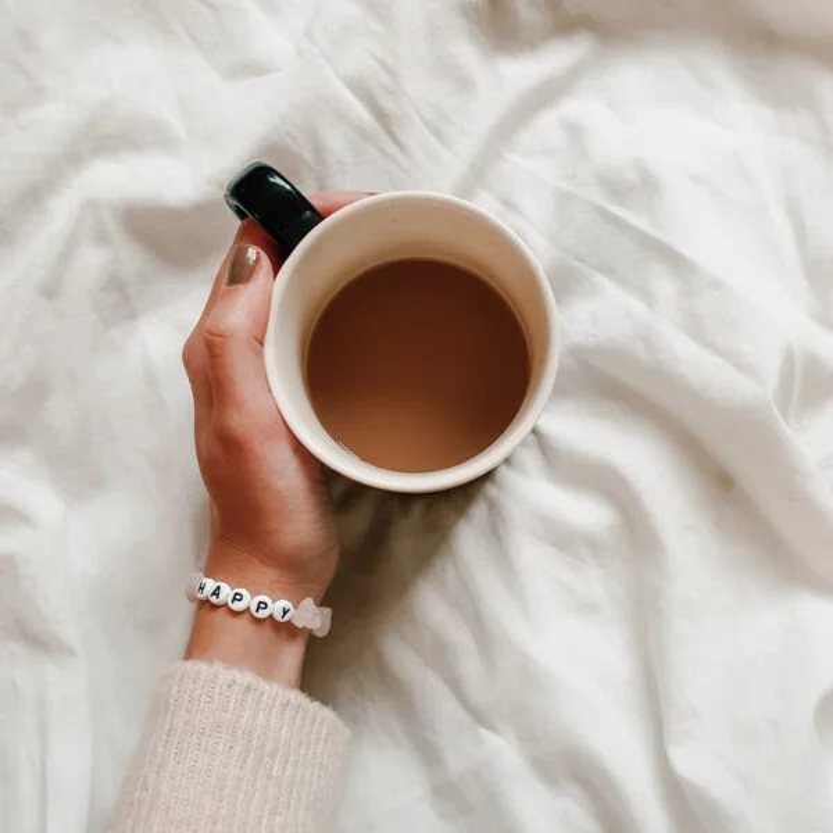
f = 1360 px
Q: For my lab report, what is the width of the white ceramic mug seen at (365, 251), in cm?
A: approx. 9.1cm
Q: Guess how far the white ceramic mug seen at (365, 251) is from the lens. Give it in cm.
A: approx. 45.8cm
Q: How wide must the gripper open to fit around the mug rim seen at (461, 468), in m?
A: approx. 0.092m
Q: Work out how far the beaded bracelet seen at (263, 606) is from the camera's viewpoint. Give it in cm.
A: approx. 43.4cm
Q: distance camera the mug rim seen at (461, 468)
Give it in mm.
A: approx. 413mm
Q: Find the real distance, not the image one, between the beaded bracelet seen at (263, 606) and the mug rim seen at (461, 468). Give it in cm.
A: approx. 8.0cm
